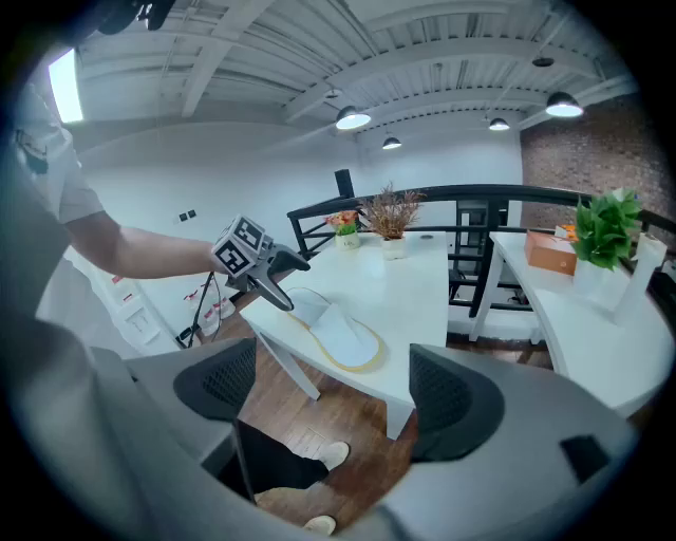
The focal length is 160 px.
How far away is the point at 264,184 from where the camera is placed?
253.9 centimetres

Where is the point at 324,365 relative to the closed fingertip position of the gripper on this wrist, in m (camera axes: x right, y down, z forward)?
(-0.017, 0.148, 0.190)

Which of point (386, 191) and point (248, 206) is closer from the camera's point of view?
point (386, 191)

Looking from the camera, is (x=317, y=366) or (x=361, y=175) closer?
(x=317, y=366)

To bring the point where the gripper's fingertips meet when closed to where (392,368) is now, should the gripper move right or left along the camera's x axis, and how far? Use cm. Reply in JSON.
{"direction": "right", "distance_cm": 11.0}

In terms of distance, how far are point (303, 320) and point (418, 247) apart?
57.9cm

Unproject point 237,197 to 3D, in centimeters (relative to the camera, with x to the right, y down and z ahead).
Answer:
(-158.3, -112.0, 217.4)

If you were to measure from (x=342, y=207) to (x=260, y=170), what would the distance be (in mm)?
2303

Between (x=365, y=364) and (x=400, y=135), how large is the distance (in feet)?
19.940

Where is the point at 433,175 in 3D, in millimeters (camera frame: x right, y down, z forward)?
(3035, -2866, 4131)

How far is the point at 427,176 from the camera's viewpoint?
4.249m

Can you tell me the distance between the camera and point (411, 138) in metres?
3.893

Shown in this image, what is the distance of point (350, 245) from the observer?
825 mm

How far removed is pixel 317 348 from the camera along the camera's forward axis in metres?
0.342

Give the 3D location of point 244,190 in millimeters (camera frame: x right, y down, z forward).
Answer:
(-1516, -1263, 2260)

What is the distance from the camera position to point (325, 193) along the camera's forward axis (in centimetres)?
394.7

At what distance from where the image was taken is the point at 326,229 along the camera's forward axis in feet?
10.530

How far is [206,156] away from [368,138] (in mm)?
5056

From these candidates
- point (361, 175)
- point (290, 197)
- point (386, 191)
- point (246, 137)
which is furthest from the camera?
point (361, 175)

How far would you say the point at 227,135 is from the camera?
1.805 m

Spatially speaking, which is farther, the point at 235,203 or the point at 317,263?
the point at 235,203

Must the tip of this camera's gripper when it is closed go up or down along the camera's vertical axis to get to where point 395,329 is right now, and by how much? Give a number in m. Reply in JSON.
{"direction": "down", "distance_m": 0.087}

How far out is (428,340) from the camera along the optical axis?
0.284 metres

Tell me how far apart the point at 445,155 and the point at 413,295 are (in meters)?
5.596

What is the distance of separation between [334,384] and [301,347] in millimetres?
868

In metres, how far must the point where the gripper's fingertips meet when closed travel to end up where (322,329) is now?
0.287

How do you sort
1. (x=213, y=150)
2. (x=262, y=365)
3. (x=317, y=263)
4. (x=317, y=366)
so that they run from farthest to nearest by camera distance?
1. (x=213, y=150)
2. (x=262, y=365)
3. (x=317, y=263)
4. (x=317, y=366)
